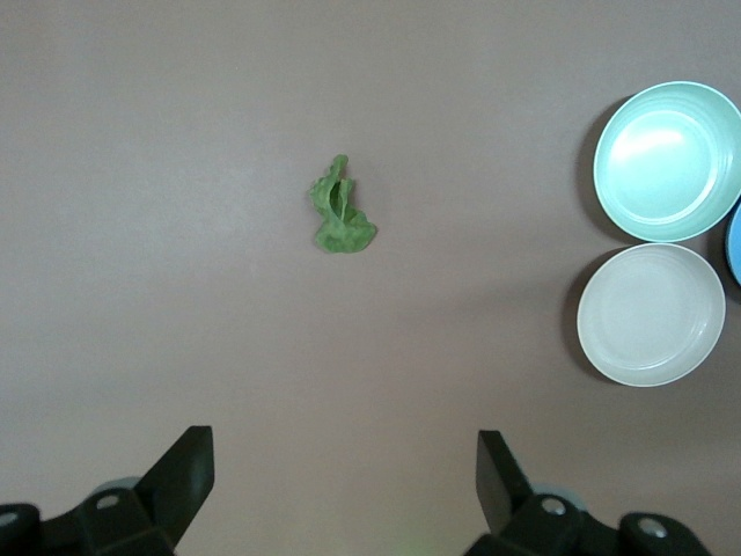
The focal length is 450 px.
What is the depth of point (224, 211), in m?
0.60
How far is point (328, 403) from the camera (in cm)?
64.1
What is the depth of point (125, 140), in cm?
58.3
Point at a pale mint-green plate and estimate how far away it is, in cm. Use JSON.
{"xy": [667, 162], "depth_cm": 58.0}
